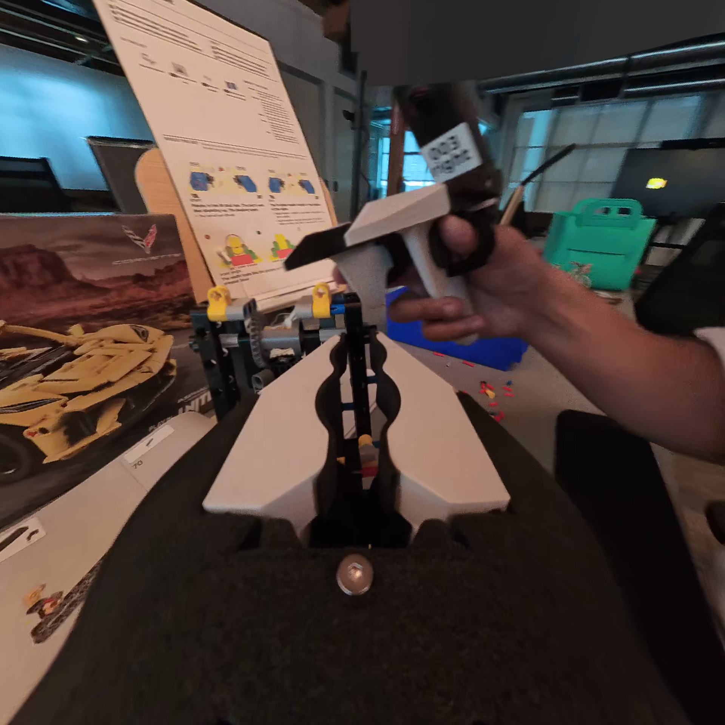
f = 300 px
what depth is pixel x=157, y=282 at
A rough figure will do.

35 centimetres

Report the depth value at pixel x=349, y=334. A rough figure will do.

14 centimetres

Tell me how far it is between pixel x=157, y=282 and pixel x=194, y=121. A rough figure will do.

26 centimetres

how far is it pixel x=17, y=125 to pixel x=330, y=83
A rough figure will do.

375 centimetres

Depth to pixel x=322, y=530, please. A rough figure will do.

19 centimetres

Find which of pixel x=430, y=359 and pixel x=17, y=125 lies farther from the camera.

pixel x=17, y=125

between pixel x=330, y=83 and pixel x=194, y=121 which is further from camera

pixel x=330, y=83

How far do you reckon pixel x=430, y=359 is from pixel x=322, y=530? A rough figure will do.

48 centimetres

